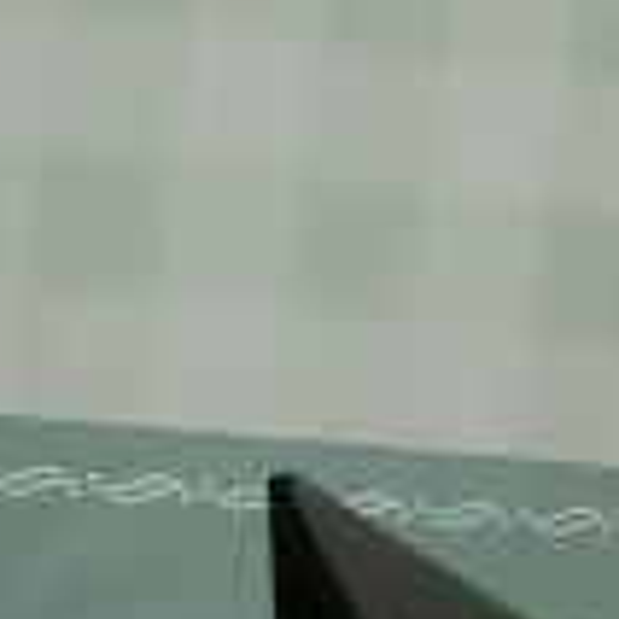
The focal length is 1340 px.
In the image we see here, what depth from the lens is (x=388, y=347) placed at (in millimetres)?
432

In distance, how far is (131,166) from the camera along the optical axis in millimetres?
394

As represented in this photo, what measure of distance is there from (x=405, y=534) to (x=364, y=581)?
288 mm

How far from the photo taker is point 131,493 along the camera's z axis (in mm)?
411

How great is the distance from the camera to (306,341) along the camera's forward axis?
1.386 ft

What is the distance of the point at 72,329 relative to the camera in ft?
1.30

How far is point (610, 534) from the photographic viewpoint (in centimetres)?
46.8

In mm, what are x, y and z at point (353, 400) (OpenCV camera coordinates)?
(13, 28, 431)

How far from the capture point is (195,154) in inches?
15.76

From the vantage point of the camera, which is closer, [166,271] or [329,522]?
[329,522]

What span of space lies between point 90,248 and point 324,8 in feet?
0.33

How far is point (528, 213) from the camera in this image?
0.44m

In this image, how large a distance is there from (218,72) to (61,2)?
5.2 cm

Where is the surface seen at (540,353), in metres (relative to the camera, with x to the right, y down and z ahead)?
(0.073, 0.014, 0.449)

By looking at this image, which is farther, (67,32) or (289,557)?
(67,32)

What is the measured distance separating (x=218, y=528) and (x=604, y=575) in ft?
0.44

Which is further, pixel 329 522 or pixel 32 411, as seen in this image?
pixel 32 411

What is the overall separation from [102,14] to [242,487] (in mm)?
152

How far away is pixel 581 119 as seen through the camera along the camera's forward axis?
0.44 meters

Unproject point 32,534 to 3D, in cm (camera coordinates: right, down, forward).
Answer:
(-8.4, 6.9, 40.3)

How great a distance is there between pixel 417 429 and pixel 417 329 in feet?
0.11
